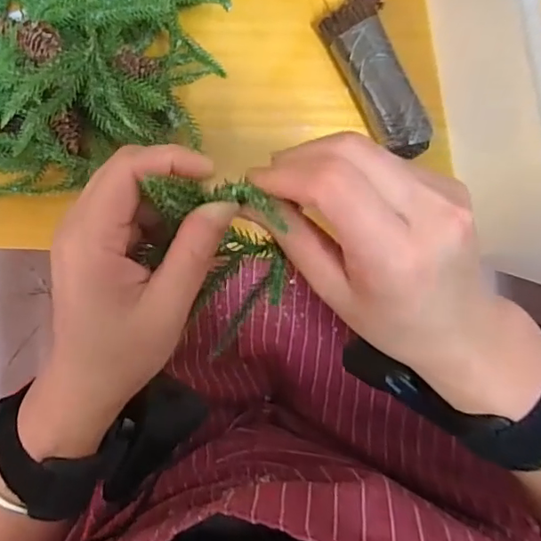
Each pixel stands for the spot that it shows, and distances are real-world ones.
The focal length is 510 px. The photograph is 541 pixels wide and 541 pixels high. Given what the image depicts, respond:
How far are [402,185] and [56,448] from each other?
17.9cm

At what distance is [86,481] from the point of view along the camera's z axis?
0.252 m

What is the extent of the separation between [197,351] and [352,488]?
187 mm

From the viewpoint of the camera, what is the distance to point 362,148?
191 mm

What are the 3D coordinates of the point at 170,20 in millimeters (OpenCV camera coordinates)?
(-66, -164, 307)

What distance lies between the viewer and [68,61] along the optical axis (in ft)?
0.849

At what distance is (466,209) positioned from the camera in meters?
0.197

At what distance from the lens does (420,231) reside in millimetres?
189

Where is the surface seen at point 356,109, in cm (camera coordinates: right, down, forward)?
(5.7, -11.8, 36.9)

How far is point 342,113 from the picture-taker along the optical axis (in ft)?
1.207

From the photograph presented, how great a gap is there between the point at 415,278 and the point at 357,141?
0.170 feet

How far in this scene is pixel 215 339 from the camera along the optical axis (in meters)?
0.424

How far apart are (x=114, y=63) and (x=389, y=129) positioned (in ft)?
0.611

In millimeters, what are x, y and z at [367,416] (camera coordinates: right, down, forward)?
(63, 102, 421)

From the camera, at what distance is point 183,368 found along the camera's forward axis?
1.331ft

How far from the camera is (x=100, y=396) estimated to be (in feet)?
0.687

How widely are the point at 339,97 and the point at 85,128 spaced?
182 mm
